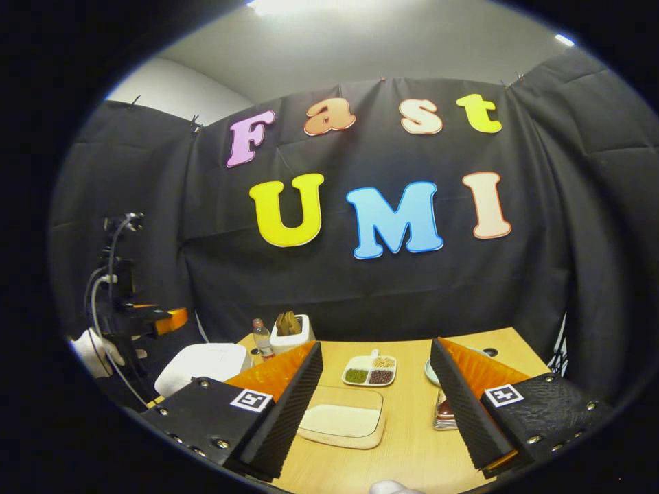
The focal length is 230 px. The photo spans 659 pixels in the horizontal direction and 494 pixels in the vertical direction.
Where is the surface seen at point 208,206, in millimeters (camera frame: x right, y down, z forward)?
(-605, -220, 956)

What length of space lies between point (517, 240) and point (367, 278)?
0.630 meters

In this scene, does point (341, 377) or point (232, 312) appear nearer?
point (341, 377)

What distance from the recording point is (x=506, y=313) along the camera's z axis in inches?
25.17

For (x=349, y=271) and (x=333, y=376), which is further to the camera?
(x=349, y=271)

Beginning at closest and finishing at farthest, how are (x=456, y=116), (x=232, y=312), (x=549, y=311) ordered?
(x=549, y=311) < (x=456, y=116) < (x=232, y=312)

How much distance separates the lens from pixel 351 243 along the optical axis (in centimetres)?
82.2

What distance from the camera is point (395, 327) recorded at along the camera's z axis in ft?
2.608

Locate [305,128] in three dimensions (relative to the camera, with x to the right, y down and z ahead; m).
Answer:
(-0.130, -0.586, 0.846)

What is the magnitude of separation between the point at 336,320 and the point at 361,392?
0.411 metres

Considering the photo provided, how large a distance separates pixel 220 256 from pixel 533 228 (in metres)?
1.366

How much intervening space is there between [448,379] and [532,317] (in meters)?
0.914

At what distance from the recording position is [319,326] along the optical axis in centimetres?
86.8

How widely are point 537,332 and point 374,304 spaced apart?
73.6cm

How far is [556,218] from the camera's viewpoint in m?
0.508

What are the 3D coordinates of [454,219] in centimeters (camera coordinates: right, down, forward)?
(45.5, -11.8, 71.8)

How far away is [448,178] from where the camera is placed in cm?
71.9

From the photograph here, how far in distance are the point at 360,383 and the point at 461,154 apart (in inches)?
38.92

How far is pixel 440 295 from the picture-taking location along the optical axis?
74.1 centimetres

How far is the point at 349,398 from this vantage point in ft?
1.408

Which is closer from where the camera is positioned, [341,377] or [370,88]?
[341,377]

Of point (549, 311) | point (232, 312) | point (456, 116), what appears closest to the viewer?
point (549, 311)

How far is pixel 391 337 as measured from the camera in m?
0.801
